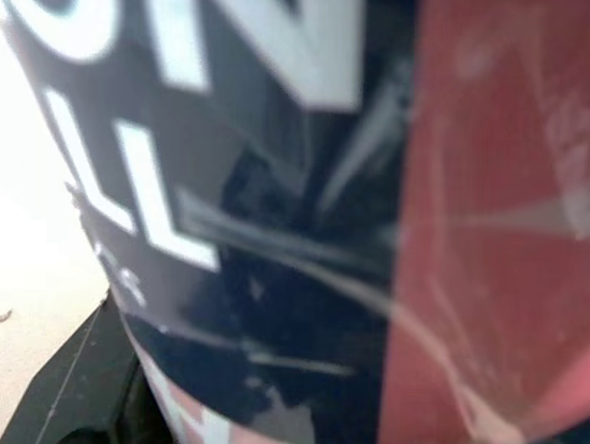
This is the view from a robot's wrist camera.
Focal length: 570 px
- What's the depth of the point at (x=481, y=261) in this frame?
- approx. 4.5 centimetres
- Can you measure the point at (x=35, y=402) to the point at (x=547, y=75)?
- approx. 6.2 centimetres
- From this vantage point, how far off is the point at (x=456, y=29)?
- approx. 3.4 centimetres
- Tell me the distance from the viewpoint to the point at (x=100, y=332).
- approx. 7.3 centimetres
